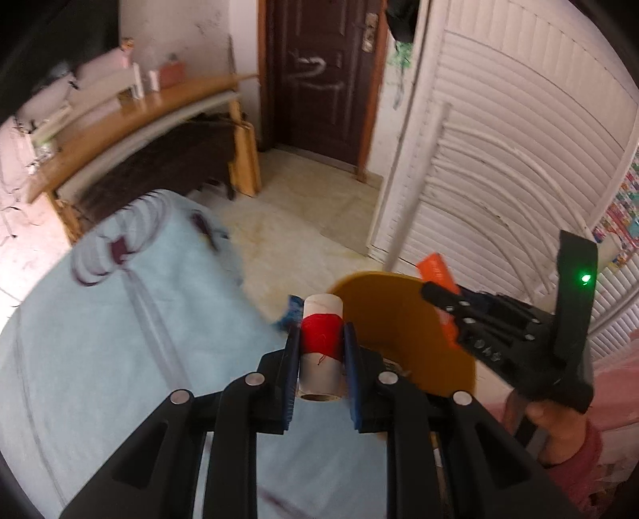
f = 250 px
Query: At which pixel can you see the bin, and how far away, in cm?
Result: (399, 319), 40.0 centimeters
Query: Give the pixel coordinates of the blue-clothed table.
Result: (120, 339)
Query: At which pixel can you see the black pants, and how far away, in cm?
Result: not in the image
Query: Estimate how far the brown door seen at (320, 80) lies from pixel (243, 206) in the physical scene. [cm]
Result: 95.3
